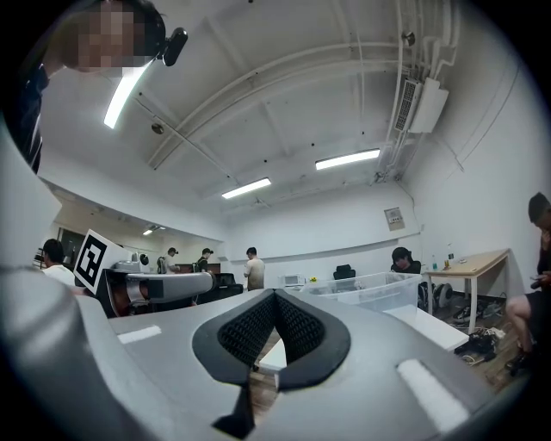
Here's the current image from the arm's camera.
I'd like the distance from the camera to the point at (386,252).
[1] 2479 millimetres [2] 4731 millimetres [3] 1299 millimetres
1

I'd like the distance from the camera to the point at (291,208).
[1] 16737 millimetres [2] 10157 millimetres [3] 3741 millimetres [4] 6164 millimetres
3

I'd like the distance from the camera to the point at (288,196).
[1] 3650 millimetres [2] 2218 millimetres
1

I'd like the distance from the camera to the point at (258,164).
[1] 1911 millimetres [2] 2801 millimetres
2

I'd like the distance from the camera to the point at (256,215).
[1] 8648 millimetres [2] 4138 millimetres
2

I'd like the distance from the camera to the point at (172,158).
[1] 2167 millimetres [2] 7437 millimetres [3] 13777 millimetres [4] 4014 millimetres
1

